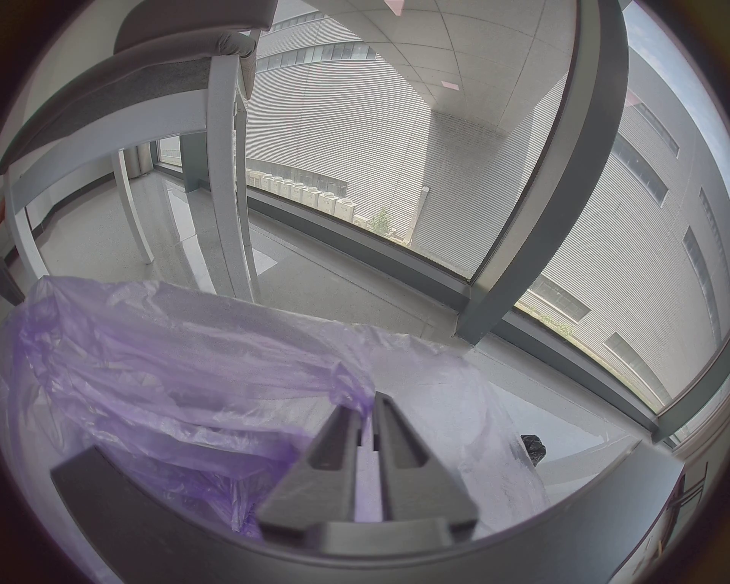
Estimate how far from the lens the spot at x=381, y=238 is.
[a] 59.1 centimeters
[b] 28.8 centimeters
[a] 59.1 centimeters
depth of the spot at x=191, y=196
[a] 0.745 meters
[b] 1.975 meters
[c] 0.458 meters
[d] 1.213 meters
[a] 0.745 meters
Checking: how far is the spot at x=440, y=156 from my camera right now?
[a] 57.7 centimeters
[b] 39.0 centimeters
[b] 39.0 centimeters
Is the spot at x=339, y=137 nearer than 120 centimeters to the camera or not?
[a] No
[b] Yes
[b] Yes
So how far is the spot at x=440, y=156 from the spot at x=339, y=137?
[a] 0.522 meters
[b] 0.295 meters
[b] 0.295 meters
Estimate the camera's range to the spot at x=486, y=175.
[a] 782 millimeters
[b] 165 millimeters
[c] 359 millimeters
[c] 359 millimeters
